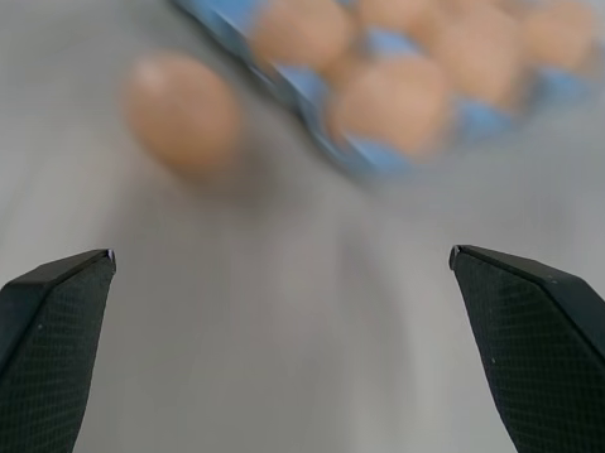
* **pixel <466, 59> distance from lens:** 20.3 cm
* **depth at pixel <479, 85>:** 20.1 cm
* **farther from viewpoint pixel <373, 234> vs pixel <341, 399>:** pixel <373, 234>
